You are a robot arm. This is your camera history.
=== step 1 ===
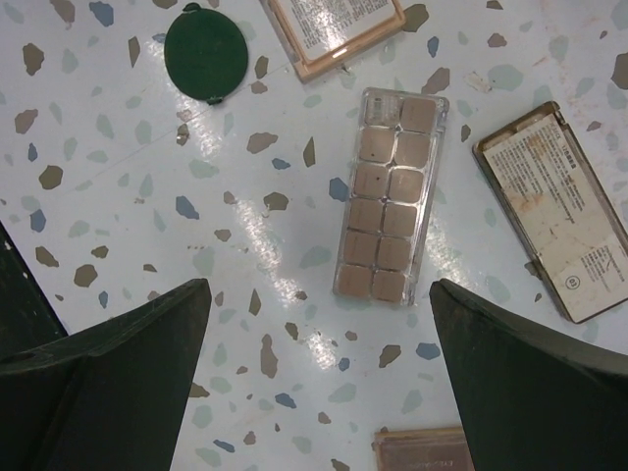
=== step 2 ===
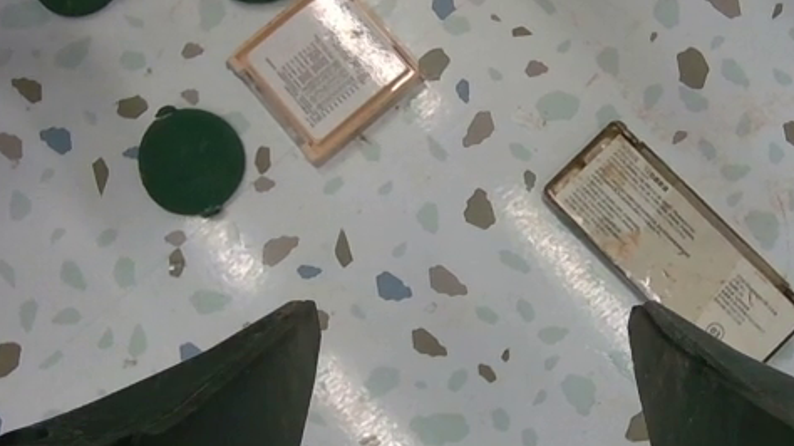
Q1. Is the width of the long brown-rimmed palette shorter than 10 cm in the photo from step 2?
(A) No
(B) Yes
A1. (B)

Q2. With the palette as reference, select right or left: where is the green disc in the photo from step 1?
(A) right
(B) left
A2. (B)

